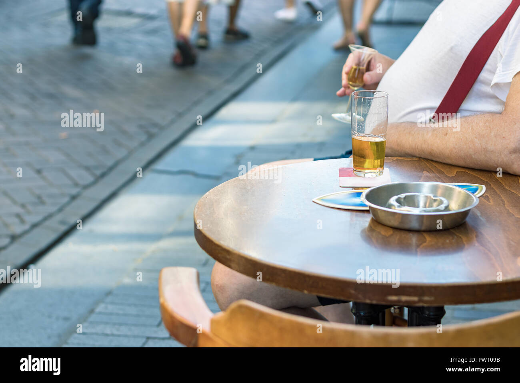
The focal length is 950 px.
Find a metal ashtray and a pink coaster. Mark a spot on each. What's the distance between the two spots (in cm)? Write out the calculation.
Metal ashtray: pixel (419, 205), depth ≈ 154.9 cm
Pink coaster: pixel (362, 180), depth ≈ 168.6 cm
Offset across the image ≈ 8.9 cm
Depth offset = 168.6 - 154.9 = 13.7 cm
Straight-line distance = √(offset across the image² + depth offset²) = √(8.9² + 13.7²) = 16.3 cm
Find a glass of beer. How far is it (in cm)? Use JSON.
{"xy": [369, 132], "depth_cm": 169.6}
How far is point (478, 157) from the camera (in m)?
1.714
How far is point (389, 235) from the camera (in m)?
1.471
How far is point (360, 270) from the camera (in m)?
1.380
